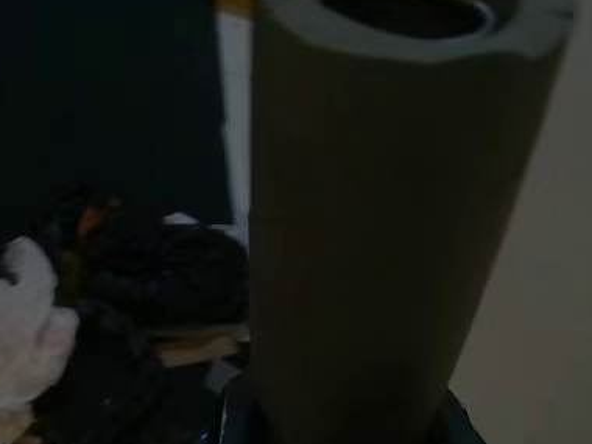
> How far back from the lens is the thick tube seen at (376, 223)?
about 6 centimeters
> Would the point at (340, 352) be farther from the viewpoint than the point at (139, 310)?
no
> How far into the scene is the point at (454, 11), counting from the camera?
about 7 centimeters
